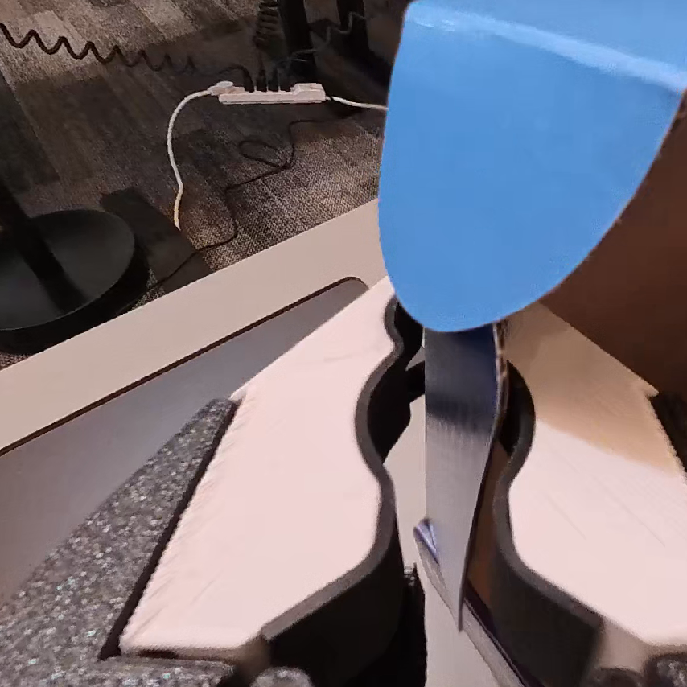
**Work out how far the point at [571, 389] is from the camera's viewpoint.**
The point at [571, 389] sits about 0.092 meters away.

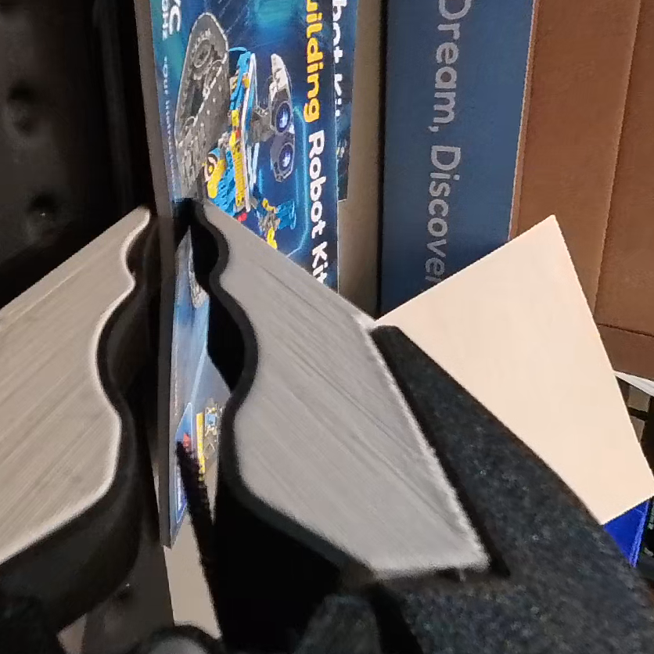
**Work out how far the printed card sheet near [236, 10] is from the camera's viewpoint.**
The printed card sheet near [236, 10] sits about 0.160 meters away.

